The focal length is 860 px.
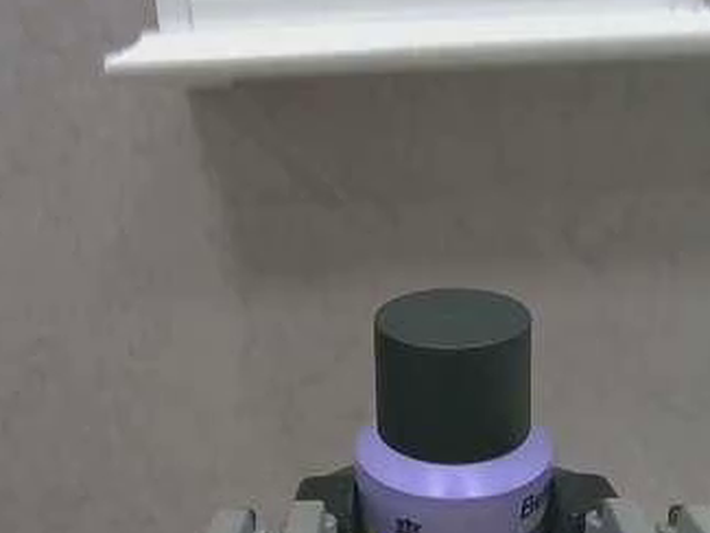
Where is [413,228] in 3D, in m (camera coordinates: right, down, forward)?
(0.039, -0.024, 0.555)

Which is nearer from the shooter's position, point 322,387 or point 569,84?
point 569,84

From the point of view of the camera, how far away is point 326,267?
1.859ft

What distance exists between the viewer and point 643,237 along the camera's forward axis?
53.8cm

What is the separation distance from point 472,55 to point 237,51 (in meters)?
0.11

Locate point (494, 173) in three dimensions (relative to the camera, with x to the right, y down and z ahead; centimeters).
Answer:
(8.9, -5.8, 54.3)

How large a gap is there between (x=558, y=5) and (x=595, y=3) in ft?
0.06

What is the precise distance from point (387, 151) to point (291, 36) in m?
0.14

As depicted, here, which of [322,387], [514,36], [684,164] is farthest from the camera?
[322,387]

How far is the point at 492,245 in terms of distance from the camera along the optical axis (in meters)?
0.55

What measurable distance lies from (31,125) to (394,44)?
28.0cm

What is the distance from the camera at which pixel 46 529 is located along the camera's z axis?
62.5cm

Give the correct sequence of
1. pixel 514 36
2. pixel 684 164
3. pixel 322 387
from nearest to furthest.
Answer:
pixel 514 36 < pixel 684 164 < pixel 322 387

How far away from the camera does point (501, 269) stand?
21.76 inches

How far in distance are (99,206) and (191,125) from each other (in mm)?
83

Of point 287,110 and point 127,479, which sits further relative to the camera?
point 127,479

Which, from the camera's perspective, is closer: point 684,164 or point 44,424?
point 684,164

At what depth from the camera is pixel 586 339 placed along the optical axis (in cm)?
55.3

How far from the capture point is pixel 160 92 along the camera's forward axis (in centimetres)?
56.0

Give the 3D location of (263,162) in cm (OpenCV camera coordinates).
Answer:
(-5.8, -6.6, 56.0)

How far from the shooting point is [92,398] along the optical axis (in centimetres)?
60.3

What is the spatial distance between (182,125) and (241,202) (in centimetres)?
6.1

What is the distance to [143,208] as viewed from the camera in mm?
575
